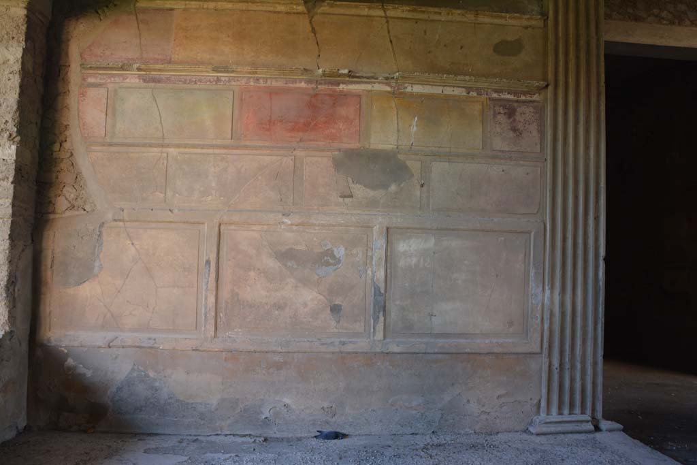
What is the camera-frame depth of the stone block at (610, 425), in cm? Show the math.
Opposite edges: (598, 424), (623, 428)
Physical span parallel to the image plane ≈ 22.0 cm
Span in the image = √((623 - 598)² + (428 - 424)²) = 25 px
Focal length ≈ 520 px
Depth = focal length · physical span / span in the image = 520 · 22.0 / 25 = 457.6 cm
